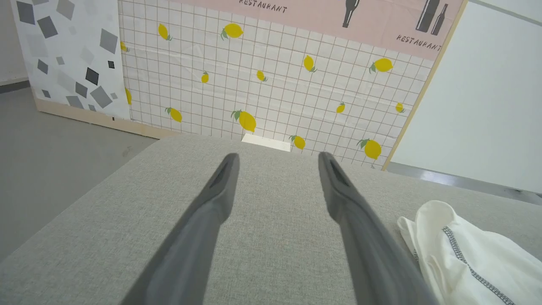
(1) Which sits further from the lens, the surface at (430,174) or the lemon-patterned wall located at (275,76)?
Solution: Farther: the surface at (430,174)
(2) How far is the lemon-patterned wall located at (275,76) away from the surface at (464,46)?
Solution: That's roughly 84.9 centimeters.
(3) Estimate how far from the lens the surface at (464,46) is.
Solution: About 87.2 centimeters.
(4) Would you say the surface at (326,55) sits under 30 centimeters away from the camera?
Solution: No.
